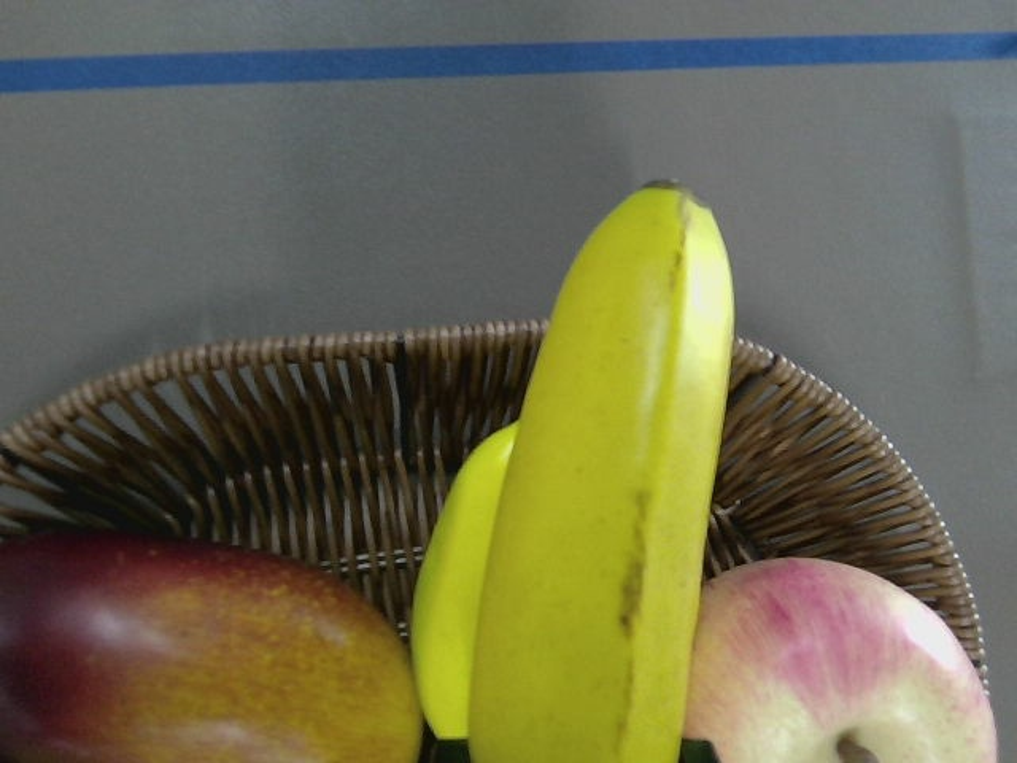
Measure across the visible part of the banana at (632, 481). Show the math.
Actual size ~ 3.9 cm
Edges: (509, 465), (711, 492)
Apparent size = sqrt((711 - 509)**2 + (492 - 465)**2) = 204 px
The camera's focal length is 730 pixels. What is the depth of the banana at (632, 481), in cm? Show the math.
Depth = focal length * actual size / apparent size = 730 * 3.9 / 204 = 14.0 cm
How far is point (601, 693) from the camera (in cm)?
12.5
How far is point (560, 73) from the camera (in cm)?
25.0
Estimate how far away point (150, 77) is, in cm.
23.1
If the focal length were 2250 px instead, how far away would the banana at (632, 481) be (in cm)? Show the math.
Depth = focal length * actual size / apparent size = 2250 * 3.9 / 204 = 43.0 cm
